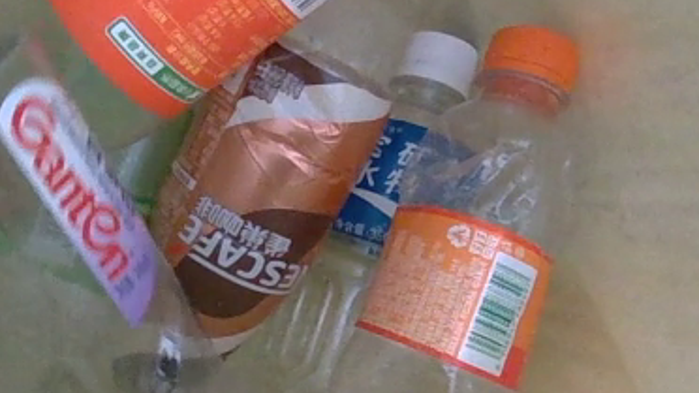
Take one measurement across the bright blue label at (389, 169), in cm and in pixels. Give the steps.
Real span ≈ 4.5 cm
Edges: (356, 238), (412, 125)
Span in pixels = √((412 − 356)² + (238 − 125)²) = 126 px
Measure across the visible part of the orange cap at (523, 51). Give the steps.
Real span ≈ 2.8 cm
Edges: (491, 43), (577, 65)
Span in pixels = √((577 − 491)² + (65 − 43)²) = 89 px
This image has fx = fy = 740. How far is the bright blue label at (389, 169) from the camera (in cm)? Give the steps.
Distance = focal length × real span ÷ span in pixels = 740 × 4.5 ÷ 126 = 26.4 cm
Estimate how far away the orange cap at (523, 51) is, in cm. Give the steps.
Distance = focal length × real span ÷ span in pixels = 740 × 2.8 ÷ 89 = 23.3 cm
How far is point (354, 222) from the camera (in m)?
0.27
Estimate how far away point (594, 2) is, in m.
0.22
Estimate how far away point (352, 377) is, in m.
0.22
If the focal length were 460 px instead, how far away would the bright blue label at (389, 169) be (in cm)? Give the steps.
Distance = focal length × real span ÷ span in pixels = 460 × 4.5 ÷ 126 = 16.4 cm
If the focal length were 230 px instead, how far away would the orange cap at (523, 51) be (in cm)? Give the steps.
Distance = focal length × real span ÷ span in pixels = 230 × 2.8 ÷ 89 = 7.2 cm
